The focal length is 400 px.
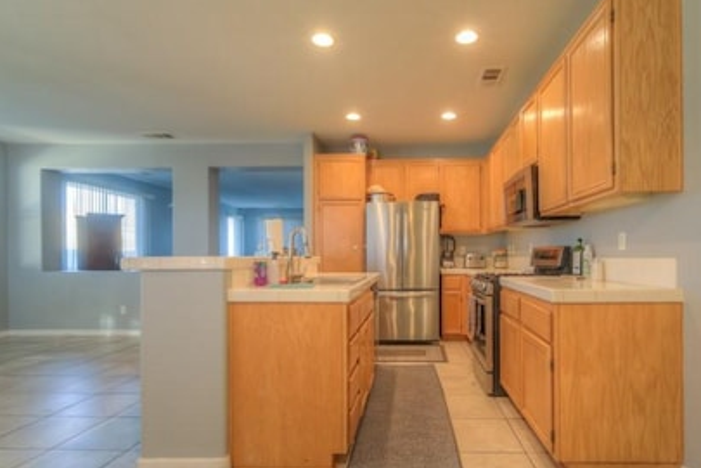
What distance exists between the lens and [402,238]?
480 centimetres

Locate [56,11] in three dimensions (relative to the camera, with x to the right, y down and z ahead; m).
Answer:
(-1.79, -1.36, 2.84)

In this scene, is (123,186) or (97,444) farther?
(123,186)

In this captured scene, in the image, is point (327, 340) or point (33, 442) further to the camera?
point (33, 442)

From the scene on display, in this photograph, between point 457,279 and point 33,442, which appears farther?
point 457,279

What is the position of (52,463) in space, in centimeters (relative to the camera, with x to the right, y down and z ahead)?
(-151, 119, 219)

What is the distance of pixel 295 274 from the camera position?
261cm

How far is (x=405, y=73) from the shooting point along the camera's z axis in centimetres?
337

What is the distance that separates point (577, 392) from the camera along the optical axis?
170cm

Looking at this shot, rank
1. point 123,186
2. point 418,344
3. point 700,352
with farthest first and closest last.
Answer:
1. point 123,186
2. point 418,344
3. point 700,352

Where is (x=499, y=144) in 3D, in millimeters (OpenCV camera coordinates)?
(1590, -919, 4081)

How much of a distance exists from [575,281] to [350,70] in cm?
238

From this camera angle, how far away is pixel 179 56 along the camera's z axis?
333 centimetres

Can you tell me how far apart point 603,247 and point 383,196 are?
2.97 meters

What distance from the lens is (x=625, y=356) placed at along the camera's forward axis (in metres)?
1.67

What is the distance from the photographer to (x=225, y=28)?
9.45ft

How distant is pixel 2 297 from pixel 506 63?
6827mm

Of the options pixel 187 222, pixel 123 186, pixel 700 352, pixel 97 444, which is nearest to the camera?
pixel 700 352

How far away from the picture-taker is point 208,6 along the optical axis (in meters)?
2.65

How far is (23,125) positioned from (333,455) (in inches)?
216

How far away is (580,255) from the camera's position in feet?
8.80

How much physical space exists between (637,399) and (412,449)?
3.78 ft

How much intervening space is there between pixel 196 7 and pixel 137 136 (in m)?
3.38
